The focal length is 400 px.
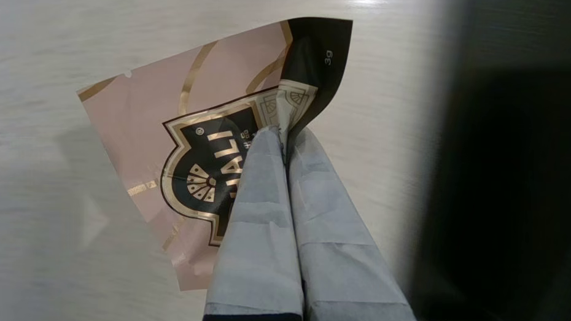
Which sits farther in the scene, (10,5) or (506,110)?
(506,110)

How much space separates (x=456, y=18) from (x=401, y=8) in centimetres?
3.1

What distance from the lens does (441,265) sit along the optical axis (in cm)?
24.6

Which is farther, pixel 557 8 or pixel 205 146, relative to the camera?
pixel 557 8

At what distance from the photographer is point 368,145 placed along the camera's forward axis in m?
0.229

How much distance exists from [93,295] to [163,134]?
124mm

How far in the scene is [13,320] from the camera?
20.2 cm

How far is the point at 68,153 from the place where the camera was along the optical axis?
19.3 cm

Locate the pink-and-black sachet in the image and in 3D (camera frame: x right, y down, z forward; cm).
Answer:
(196, 139), at (-3.3, -0.8, 14.2)

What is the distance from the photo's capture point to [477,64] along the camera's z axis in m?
0.227

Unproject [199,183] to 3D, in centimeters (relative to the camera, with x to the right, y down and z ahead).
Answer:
(-3.2, 0.8, 14.6)

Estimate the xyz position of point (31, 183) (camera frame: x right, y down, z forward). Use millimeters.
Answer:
(-130, 12, 192)

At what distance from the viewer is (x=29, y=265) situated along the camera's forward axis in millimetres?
199

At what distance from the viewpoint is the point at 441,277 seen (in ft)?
0.814

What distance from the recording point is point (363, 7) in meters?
0.216

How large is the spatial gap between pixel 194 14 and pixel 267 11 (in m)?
0.037

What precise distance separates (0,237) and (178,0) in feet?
0.503

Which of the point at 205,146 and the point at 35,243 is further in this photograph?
the point at 35,243
